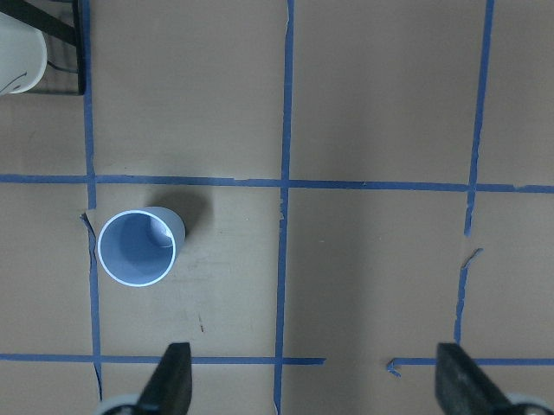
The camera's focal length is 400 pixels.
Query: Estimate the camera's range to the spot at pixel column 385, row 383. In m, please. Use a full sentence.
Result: From where the picture was taken, the spot at pixel column 385, row 383 is about 0.548m away.
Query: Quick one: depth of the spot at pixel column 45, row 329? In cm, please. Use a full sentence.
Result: From the viewpoint of this photo, the spot at pixel column 45, row 329 is 52.3cm away.
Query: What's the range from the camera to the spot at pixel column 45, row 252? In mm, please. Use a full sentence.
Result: The camera sees the spot at pixel column 45, row 252 at a depth of 508mm.
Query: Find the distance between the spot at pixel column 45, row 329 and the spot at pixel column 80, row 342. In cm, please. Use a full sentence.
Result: The segment joining the spot at pixel column 45, row 329 and the spot at pixel column 80, row 342 has a length of 4.8cm.
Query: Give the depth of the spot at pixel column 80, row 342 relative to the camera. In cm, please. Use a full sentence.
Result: The distance between the lens and the spot at pixel column 80, row 342 is 52.7cm.
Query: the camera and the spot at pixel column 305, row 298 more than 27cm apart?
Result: yes
